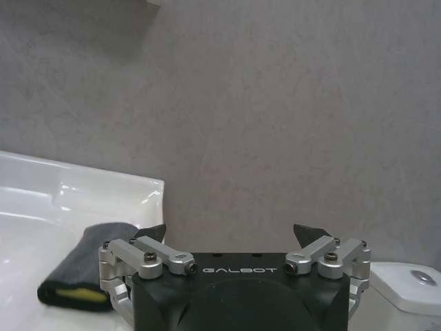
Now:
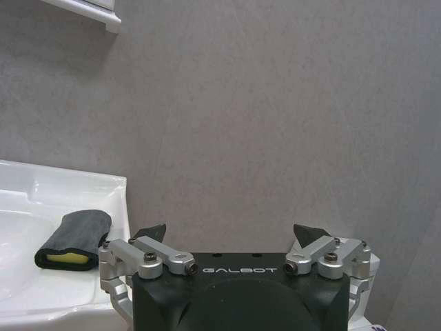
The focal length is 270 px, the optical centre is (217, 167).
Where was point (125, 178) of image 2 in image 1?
[162, 182]
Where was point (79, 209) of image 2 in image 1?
[105, 220]
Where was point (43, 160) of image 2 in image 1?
[71, 157]
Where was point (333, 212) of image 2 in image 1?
[412, 234]
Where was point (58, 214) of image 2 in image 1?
[82, 224]
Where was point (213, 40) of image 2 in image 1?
[276, 14]
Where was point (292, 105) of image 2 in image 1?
[370, 99]
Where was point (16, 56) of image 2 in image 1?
[43, 33]
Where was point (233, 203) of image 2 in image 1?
[289, 216]
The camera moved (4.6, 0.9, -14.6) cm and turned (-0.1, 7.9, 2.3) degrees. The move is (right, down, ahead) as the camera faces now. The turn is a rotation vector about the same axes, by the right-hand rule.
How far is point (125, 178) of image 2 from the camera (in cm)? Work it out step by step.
Match in image 1: (162, 182)
Lens distortion: small
Without the rotation = (162, 182) rotated by (0.1, -7.9, -2.3) degrees = (123, 185)
Parallax in y = 185 − 178 = 7 px, too small to triangulate
Estimated depth ≈ 75.7 cm
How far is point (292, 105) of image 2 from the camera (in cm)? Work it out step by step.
Match in image 1: (370, 99)
Lens distortion: small
Without the rotation = (370, 99) rotated by (0.1, -7.9, -2.3) degrees = (322, 98)
Parallax in x = 322 − 292 = 30 px
Pixels from centre = 322 − 217 = 105 px
Depth = (focal length × move right − pixels from centre × move ahead) ÷ parallax = (270 × 4.6 − 105 × (-14.6)) ÷ 30 = (1242 − (-1533)) ÷ 30 = 2775 ÷ 30 = 92.5 cm
